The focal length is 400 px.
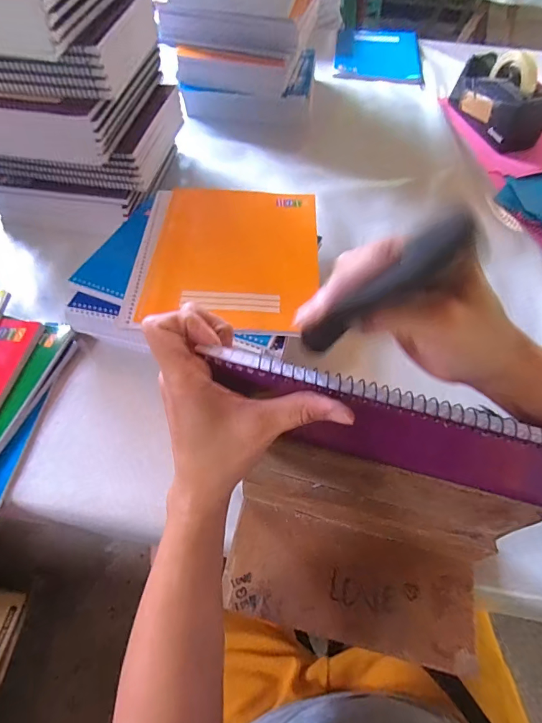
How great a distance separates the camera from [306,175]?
662mm

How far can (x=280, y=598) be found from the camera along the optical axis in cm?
33.3

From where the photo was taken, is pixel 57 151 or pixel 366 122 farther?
pixel 366 122

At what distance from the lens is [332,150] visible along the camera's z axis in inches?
29.49

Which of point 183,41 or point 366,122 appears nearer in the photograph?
point 183,41

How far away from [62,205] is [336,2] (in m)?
1.075

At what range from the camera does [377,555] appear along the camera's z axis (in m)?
0.348

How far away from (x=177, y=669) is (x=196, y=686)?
0.023 m

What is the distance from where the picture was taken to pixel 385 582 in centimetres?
33.9

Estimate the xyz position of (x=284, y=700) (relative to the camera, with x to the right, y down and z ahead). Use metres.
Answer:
(0.014, 0.353, 0.422)

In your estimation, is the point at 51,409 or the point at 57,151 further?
the point at 57,151

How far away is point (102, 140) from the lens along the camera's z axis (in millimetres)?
473

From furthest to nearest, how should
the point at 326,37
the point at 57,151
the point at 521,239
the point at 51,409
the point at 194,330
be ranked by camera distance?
the point at 326,37 → the point at 521,239 → the point at 57,151 → the point at 51,409 → the point at 194,330

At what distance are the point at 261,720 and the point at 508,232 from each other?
695 millimetres

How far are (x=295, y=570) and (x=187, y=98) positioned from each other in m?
0.809

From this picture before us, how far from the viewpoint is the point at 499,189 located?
0.661m

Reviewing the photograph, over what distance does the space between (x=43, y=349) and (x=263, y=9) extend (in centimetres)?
62.7

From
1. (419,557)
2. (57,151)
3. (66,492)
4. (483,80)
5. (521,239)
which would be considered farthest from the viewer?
(483,80)

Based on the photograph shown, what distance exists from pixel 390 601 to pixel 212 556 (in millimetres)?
175

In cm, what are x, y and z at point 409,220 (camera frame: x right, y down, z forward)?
(21.4, -21.8, 61.4)

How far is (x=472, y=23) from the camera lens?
190.0 cm

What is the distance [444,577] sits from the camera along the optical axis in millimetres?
343

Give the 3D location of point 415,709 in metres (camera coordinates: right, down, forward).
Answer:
(0.142, 0.341, 0.399)
